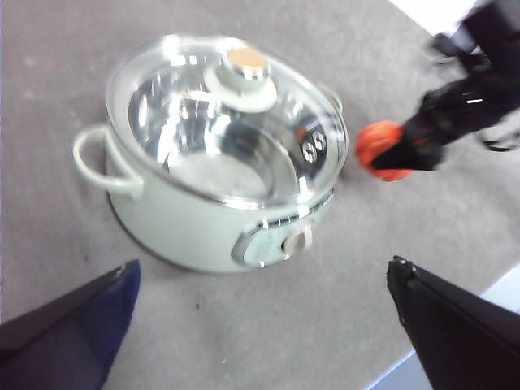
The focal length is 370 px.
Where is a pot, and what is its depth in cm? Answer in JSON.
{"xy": [224, 145], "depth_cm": 49.9}
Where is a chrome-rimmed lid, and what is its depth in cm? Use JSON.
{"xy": [248, 158], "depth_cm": 50.2}
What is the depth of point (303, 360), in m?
0.379
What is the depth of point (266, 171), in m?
0.490
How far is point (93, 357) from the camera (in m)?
0.101
